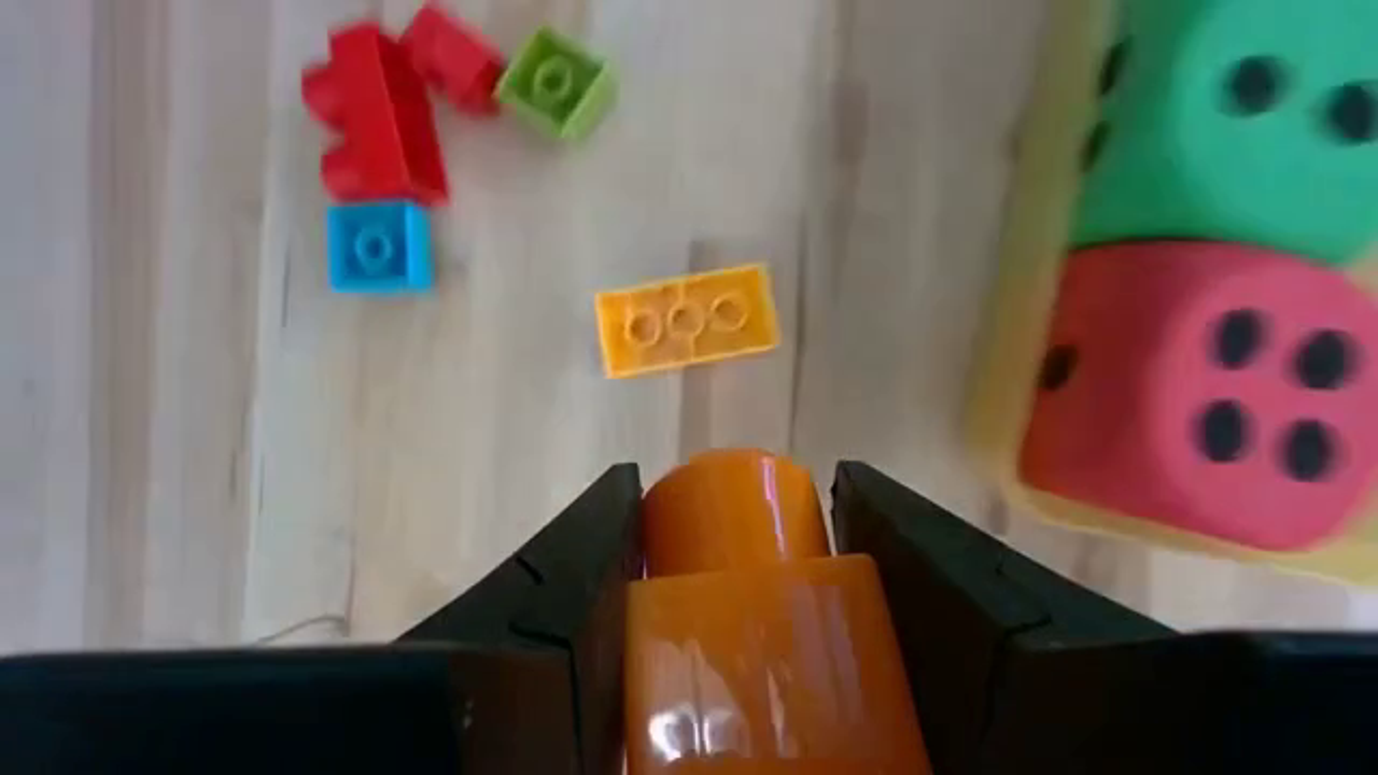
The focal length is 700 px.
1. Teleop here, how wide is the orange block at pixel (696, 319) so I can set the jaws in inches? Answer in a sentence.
A gripper closing on the orange block at pixel (696, 319) needs an opening of about 1.2 in.
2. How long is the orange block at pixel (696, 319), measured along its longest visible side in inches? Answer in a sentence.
The physical length of the orange block at pixel (696, 319) comes to roughly 2.5 in.
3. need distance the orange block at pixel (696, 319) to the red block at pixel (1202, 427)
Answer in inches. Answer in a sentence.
The orange block at pixel (696, 319) and the red block at pixel (1202, 427) are 6.2 in apart.
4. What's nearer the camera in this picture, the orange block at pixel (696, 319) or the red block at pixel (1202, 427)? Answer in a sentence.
In the depth comparison of the orange block at pixel (696, 319) and the red block at pixel (1202, 427), the closer one is the red block.
